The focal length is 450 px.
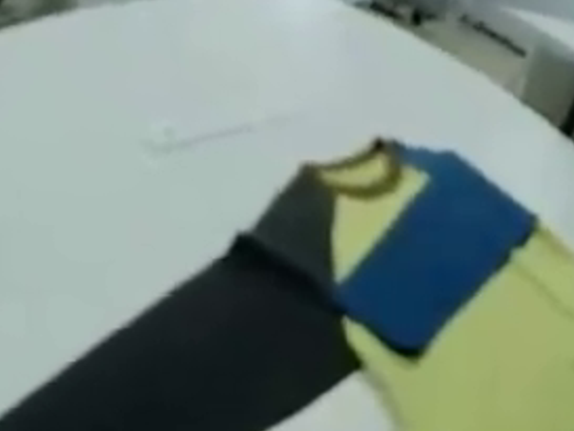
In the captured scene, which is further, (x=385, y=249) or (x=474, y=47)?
(x=474, y=47)

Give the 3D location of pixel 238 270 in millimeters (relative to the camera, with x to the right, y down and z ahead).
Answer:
(-39, 44, 358)

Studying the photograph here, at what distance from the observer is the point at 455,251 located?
0.423m

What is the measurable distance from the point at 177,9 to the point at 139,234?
0.686 meters

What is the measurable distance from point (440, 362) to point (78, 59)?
65.0cm

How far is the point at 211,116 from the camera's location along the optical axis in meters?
0.532

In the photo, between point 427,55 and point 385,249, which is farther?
point 427,55

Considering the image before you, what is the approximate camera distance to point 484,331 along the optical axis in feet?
1.182

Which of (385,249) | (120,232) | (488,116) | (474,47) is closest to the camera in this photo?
(120,232)

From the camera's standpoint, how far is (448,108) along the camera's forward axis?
68.9cm

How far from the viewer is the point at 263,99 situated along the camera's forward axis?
585 millimetres

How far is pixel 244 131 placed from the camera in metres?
0.518

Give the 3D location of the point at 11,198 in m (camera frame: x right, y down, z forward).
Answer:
(-0.265, -0.024, 0.377)

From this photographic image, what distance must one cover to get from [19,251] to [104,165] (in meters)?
0.137

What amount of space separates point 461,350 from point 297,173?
23.7cm

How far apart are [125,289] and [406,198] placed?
0.998 ft

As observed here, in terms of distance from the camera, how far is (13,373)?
0.249 m

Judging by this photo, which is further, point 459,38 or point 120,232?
point 459,38

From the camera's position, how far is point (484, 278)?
40.4cm

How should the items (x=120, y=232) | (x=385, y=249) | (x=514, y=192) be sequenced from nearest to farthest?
1. (x=120, y=232)
2. (x=385, y=249)
3. (x=514, y=192)

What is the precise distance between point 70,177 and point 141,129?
11.2cm

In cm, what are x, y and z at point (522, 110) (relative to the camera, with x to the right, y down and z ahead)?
(47.9, -21.7, 78.5)

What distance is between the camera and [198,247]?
1.212 feet
